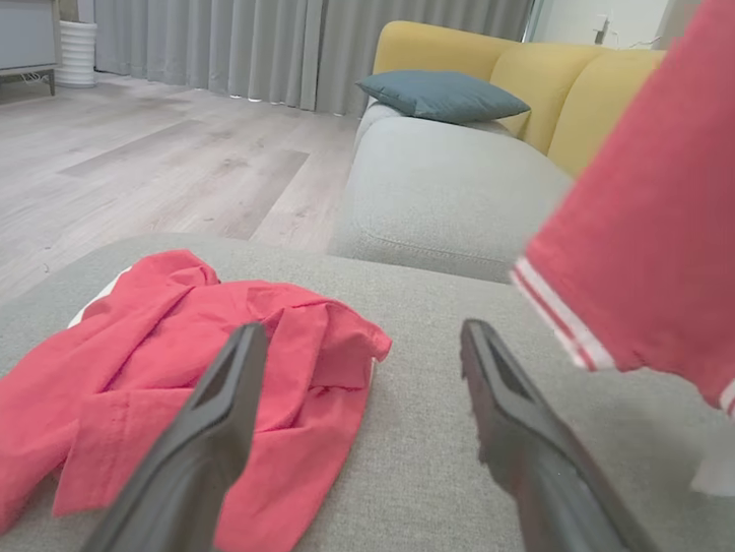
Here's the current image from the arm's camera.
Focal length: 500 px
Quick one: the teal cushion near (443, 97) or the surface at (344, 25), which is farther out from the camera?
surface at (344, 25)

please estimate depth for the surface at (492, 307)
(Unit: m)
0.5

Checking: how far is the surface at (296, 52) from my camera right now, in m?
3.6

How far does the camera sit from the surface at (421, 377), in m?
0.3

The surface at (492, 307) from the surface at (344, 25), distance, in m?
3.5

ok so the surface at (222, 20) and the surface at (314, 421), which one is further away from the camera in this shot
surface at (222, 20)

I'd like to know the distance between the teal cushion near (443, 97) and the surface at (222, 20). (Unit: m)
2.5

distance camera the surface at (65, 163)
(Unit: m)
1.7

